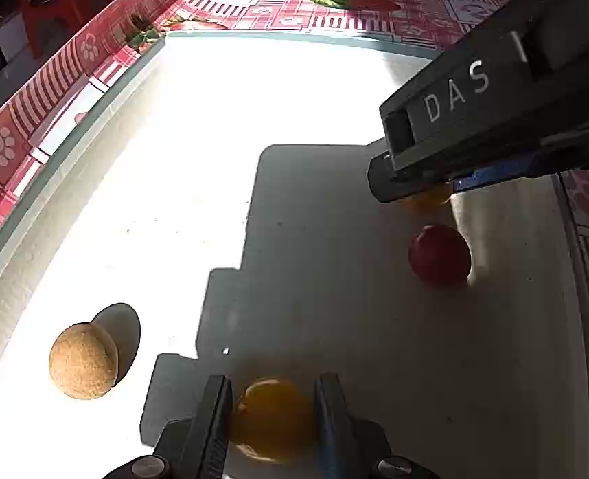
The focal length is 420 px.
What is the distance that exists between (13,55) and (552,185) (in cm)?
225.1

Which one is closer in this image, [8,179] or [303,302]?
[303,302]

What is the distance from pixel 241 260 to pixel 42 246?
0.086m

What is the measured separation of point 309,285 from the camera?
153mm

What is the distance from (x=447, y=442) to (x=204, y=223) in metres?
0.125

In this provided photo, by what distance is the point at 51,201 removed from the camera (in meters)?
0.160

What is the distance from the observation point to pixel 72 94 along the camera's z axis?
0.703 ft

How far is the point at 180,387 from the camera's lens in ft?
0.423

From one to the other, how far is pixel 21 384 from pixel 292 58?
20.9 cm

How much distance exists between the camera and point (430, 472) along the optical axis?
0.071m

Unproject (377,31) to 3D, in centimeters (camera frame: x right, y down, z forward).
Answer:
(6.7, -16.5, 30.2)

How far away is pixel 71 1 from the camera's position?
1473mm

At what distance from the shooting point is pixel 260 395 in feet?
0.354

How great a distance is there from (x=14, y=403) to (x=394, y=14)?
0.380 m

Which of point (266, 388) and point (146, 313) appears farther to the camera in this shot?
point (146, 313)

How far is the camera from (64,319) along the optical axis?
0.144 m

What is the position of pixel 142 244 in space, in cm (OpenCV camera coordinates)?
(-6.2, 0.2, 16.7)

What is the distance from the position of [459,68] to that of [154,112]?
19.5cm

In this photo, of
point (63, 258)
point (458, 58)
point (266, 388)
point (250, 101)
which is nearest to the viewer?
point (458, 58)

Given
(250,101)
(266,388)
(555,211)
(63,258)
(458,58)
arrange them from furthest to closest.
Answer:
(250,101)
(63,258)
(555,211)
(266,388)
(458,58)

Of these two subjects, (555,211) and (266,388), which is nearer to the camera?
(266,388)

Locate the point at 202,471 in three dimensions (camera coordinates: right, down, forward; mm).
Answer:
(-18, 45, 73)

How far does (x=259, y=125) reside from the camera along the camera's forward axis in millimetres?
213
